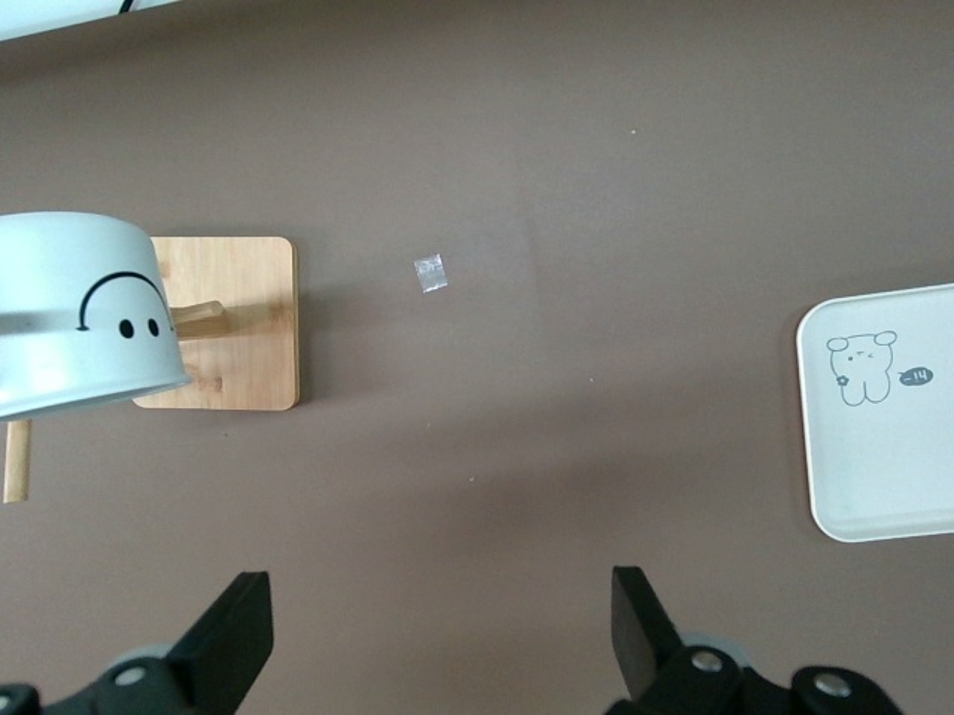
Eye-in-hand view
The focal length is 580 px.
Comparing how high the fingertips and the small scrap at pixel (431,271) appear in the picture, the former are lower.
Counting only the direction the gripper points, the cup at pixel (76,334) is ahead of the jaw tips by 100 millimetres.
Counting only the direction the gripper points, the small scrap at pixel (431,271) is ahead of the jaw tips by 372 millimetres.
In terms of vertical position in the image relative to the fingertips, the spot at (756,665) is further down.
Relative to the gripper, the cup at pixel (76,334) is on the left.
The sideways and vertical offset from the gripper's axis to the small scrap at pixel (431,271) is 36 millimetres to the left and 114 millimetres up.
